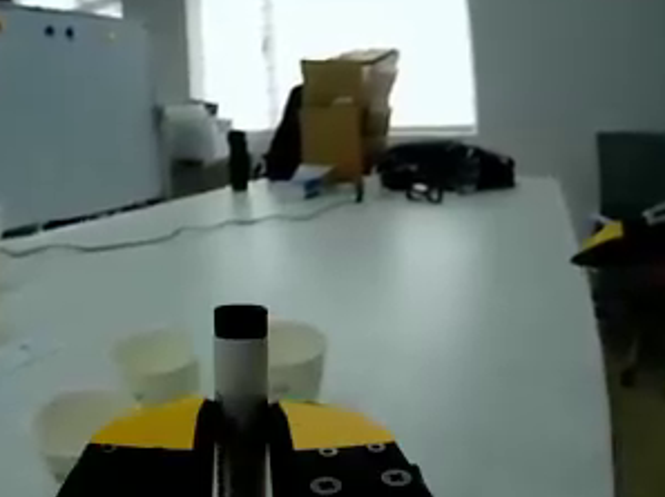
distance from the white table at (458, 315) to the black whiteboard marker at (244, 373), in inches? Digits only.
20.6
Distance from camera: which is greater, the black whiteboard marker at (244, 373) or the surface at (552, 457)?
surface at (552, 457)
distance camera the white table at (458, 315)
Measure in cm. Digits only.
59.4
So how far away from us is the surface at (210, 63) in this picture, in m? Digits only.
2.788
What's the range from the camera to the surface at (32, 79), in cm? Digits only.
98.5
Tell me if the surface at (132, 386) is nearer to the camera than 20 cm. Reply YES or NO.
NO
